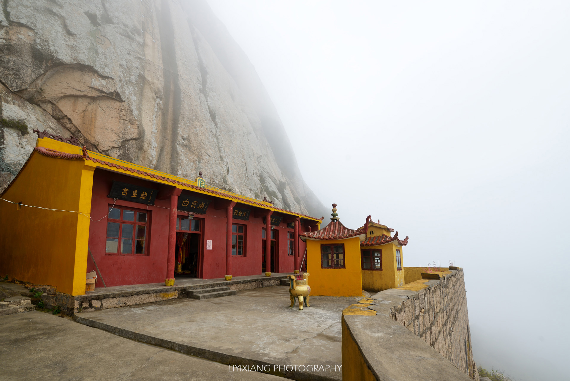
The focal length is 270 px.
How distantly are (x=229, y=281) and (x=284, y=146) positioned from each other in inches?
1646

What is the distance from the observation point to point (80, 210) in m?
6.18

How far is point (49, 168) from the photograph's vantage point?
24.1 feet

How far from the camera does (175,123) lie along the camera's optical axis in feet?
82.7

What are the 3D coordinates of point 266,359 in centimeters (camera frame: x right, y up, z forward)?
(-22, -197, 311)

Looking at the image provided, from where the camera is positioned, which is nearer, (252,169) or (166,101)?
(166,101)

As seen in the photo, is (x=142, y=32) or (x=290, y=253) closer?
(x=290, y=253)

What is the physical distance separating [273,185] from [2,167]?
79.5 feet

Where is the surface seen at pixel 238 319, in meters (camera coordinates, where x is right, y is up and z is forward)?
(-0.92, -2.55, 5.27)

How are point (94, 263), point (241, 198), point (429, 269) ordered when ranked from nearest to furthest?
point (94, 263)
point (241, 198)
point (429, 269)

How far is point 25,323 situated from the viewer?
498cm

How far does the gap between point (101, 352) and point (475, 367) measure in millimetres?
18214

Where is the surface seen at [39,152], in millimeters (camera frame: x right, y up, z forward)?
(-7057, 1086, 7645)

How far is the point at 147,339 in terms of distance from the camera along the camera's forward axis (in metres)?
4.08

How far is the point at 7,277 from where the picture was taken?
8305mm

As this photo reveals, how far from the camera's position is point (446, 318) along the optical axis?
26.1ft

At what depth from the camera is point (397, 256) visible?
1018 cm

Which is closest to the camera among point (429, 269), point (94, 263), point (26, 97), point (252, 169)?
point (94, 263)

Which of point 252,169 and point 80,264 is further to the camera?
point 252,169

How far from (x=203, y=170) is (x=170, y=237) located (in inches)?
688

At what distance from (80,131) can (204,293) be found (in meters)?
17.5

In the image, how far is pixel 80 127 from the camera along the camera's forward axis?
18.7 metres

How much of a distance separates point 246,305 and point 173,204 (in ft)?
13.3
